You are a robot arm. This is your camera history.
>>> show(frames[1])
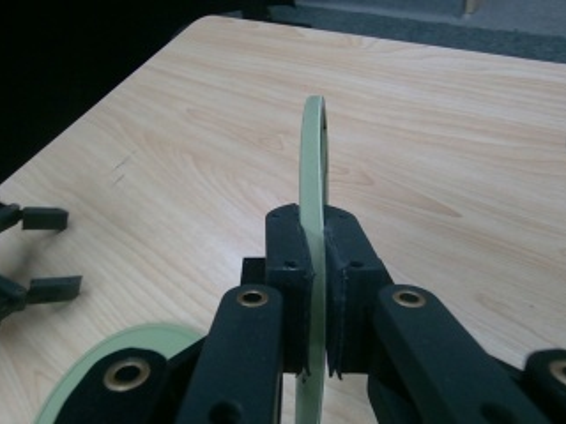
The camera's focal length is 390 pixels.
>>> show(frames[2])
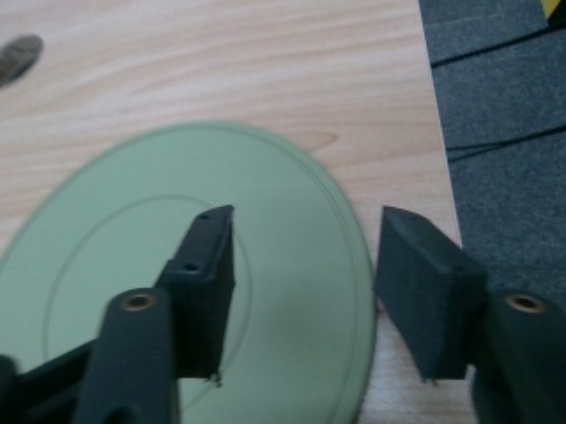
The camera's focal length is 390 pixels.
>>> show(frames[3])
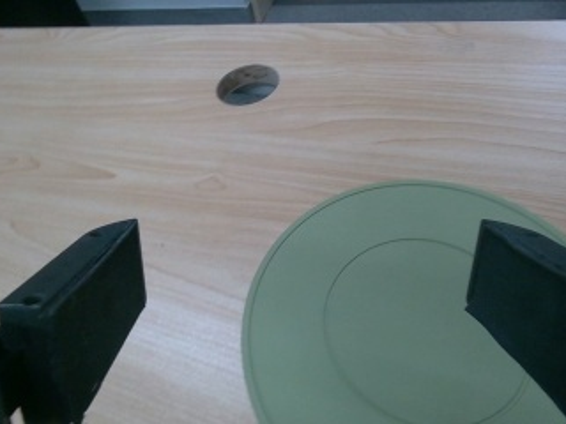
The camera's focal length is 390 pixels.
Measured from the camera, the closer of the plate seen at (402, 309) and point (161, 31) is the plate seen at (402, 309).
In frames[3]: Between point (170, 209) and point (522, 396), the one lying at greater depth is point (170, 209).
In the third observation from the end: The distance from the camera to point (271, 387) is 5.1 centimetres.
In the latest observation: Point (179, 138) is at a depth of 27.2 centimetres.
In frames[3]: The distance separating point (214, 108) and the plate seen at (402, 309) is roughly 19.5 centimetres.
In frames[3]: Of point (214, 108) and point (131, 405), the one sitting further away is point (214, 108).
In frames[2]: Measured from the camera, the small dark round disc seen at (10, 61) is 25.8 centimetres away.
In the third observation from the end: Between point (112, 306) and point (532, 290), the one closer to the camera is point (532, 290).
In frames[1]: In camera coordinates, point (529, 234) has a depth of 26.1 centimetres.
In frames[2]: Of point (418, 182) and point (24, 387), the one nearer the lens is point (24, 387).
